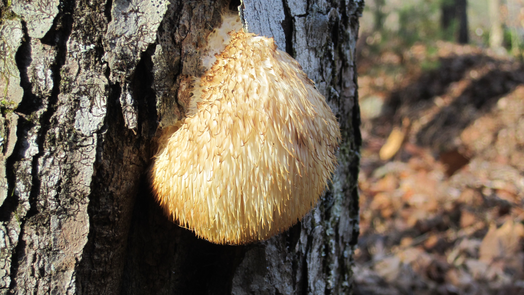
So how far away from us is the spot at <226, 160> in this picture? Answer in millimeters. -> approx. 283 mm
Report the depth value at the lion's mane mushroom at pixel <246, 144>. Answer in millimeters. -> approx. 279 mm
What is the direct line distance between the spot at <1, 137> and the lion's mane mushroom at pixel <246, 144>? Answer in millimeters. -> approx. 184 mm
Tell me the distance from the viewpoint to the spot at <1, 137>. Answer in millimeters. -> approx. 289 mm
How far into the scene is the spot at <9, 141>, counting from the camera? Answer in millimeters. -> approx. 289 mm
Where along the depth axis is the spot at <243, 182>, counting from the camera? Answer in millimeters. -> approx. 281 mm
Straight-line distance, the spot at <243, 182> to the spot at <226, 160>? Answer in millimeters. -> approx. 20 mm
